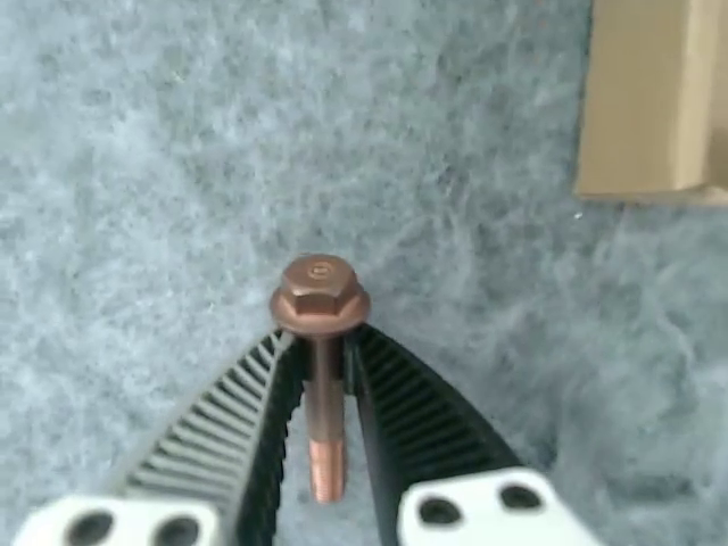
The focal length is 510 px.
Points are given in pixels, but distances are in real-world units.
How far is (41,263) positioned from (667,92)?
146 millimetres

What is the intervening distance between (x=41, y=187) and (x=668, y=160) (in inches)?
5.58

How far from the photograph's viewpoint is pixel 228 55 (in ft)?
0.41

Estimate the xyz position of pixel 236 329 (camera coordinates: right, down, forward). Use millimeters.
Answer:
(-33, 13, 132)

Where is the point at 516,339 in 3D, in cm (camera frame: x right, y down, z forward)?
(4.0, 1.6, 13.4)

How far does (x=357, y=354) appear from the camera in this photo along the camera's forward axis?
11.3 cm

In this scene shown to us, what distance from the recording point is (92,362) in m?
0.13

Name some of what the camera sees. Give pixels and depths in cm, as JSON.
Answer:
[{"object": "copper-coloured bolt", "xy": [319, 295], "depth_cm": 10.8}]

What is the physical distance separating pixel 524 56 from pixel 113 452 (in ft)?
0.48

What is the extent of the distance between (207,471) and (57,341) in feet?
0.24

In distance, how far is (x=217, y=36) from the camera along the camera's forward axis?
0.406 ft

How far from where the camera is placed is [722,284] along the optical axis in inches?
5.07

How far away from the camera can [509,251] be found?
5.14 inches

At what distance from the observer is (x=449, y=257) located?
132 mm

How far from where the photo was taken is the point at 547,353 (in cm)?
13.4

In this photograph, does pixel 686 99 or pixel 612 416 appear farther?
pixel 612 416

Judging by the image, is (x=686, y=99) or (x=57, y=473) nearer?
(x=686, y=99)
